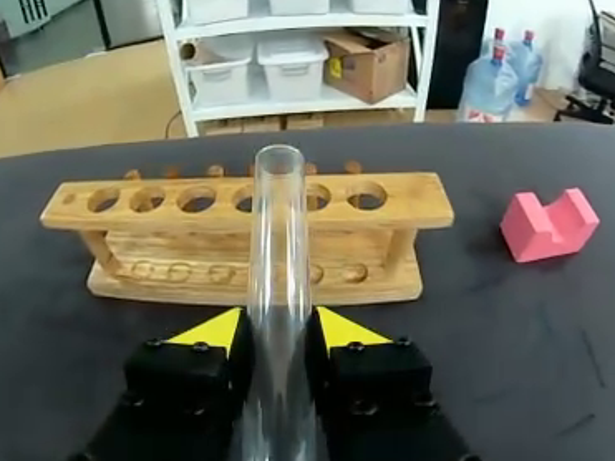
<question>I need to know which of pixel [183, 29] and the pink block located at [546, 223] is farther from the camera.</question>
<answer>pixel [183, 29]</answer>
<question>Distance from the pink block located at [546, 223] to pixel [203, 189] in cm? Round it.</question>
<answer>24</answer>
<question>What's the distance from my viewpoint to pixel [203, 189] in cm? Round it.</question>
<answer>19</answer>
